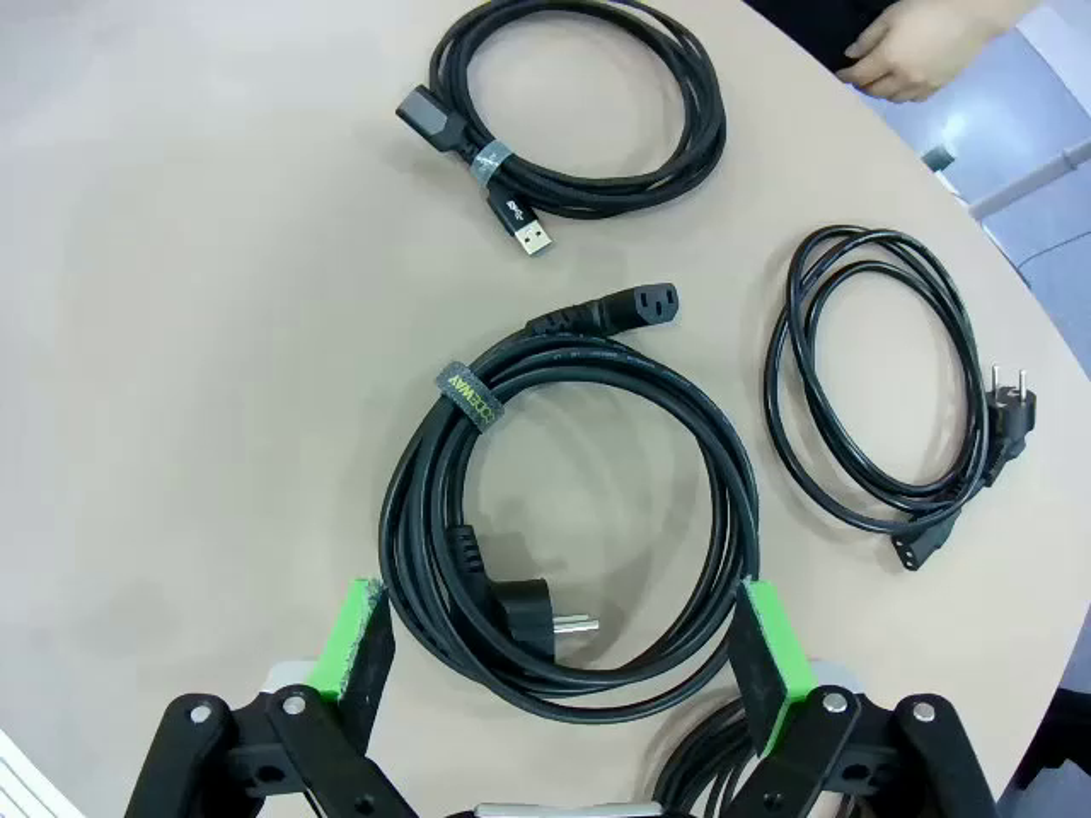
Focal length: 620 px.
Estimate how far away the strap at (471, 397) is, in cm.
23.5
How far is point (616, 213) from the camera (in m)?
0.276
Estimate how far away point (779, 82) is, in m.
0.309
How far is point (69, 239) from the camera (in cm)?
22.9
